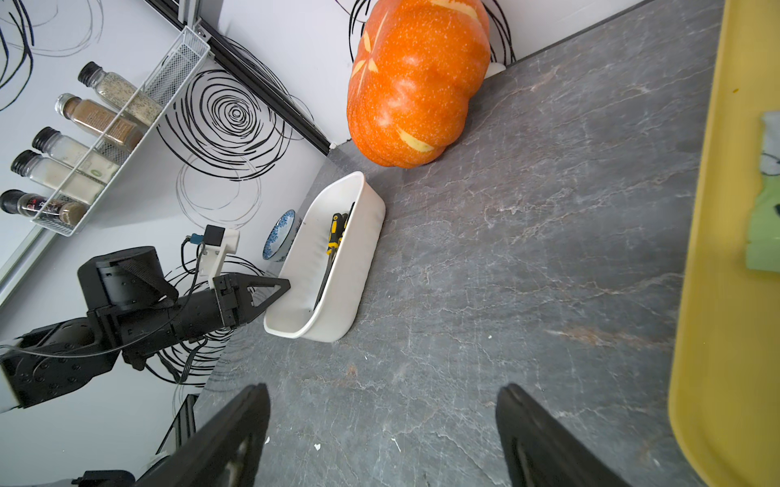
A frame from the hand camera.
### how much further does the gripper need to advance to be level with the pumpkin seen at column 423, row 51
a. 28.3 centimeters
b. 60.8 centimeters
a. 28.3 centimeters

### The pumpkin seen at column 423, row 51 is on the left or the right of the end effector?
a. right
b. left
a. right

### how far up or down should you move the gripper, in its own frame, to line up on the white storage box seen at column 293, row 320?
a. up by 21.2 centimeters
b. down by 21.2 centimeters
b. down by 21.2 centimeters

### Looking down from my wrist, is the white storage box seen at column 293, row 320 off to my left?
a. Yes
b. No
a. Yes

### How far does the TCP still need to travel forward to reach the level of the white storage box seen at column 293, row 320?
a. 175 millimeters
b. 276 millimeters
b. 276 millimeters

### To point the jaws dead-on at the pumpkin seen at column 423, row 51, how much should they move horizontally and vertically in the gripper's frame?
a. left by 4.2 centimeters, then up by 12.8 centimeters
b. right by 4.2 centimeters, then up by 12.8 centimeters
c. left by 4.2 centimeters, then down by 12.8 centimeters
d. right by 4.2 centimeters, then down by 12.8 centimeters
b. right by 4.2 centimeters, then up by 12.8 centimeters

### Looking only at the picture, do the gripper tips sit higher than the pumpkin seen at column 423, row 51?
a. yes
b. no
b. no

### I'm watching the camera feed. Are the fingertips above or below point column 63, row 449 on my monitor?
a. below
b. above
b. above

